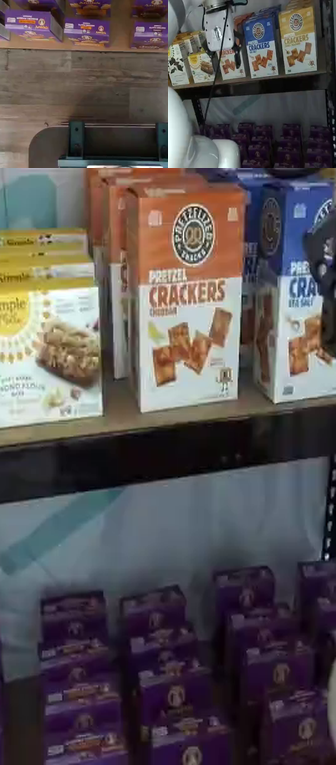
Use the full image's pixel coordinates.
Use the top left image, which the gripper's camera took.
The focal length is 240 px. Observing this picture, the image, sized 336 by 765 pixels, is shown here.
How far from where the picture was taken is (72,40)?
827 millimetres

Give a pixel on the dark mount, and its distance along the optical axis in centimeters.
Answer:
[121,150], 65.2 centimeters

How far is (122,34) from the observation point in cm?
91.8

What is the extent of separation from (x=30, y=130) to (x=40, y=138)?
14.53 inches

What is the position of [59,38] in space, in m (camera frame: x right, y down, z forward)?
(-0.088, -0.168, 0.894)

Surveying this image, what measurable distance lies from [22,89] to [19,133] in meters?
0.189

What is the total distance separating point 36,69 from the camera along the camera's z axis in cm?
102.9

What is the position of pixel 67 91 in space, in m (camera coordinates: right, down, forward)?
(-0.068, 0.034, 1.014)

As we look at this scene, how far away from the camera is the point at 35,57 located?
3.379 ft

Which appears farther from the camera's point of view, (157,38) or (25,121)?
(25,121)

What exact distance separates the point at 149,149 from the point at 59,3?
0.561 m

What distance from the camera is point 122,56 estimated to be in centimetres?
99.1

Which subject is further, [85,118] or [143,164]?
[85,118]

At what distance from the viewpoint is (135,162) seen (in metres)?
0.581

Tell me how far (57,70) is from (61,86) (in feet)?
0.224

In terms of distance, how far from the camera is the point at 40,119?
3.362ft

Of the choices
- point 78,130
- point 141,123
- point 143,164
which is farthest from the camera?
point 141,123

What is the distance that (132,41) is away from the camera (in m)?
0.800
